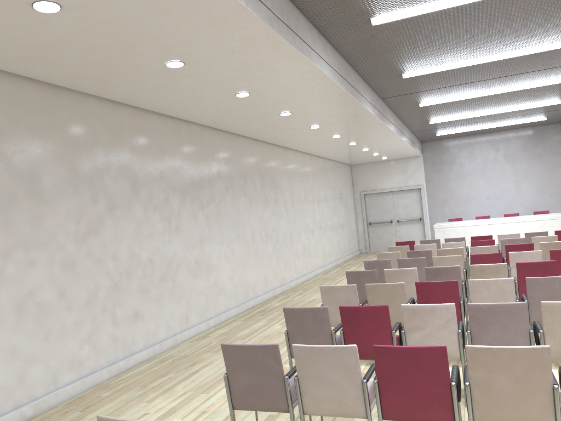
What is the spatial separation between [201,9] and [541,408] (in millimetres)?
3698

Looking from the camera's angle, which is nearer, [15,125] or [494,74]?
[15,125]

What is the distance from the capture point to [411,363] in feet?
9.76

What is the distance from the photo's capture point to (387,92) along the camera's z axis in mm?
9663

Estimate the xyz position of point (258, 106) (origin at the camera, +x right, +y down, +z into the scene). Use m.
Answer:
(-0.34, -1.64, 7.58)

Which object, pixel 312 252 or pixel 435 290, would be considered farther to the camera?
pixel 312 252

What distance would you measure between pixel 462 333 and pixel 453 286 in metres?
0.81

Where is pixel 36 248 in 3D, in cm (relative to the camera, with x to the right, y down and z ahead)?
(-259, 40, 517)

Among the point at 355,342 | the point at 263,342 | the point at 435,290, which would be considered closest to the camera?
the point at 355,342

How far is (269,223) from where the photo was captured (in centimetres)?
1110

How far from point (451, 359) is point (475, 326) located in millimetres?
384

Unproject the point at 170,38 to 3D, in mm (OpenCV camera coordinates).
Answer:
(-1023, -1604, 4526)

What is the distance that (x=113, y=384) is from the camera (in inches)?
223

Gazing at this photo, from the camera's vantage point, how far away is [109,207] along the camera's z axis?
20.6ft

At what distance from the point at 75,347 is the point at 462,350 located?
4137mm

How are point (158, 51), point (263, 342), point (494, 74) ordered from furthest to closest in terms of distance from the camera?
point (494, 74) → point (263, 342) → point (158, 51)

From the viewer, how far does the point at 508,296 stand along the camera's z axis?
5.05 metres

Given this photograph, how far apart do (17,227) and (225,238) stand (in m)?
4.44

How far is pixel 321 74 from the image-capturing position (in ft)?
20.4

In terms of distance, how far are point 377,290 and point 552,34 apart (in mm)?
4755

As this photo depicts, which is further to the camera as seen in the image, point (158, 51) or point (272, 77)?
point (272, 77)

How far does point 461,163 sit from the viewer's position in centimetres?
1774

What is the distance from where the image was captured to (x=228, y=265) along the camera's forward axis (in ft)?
29.8
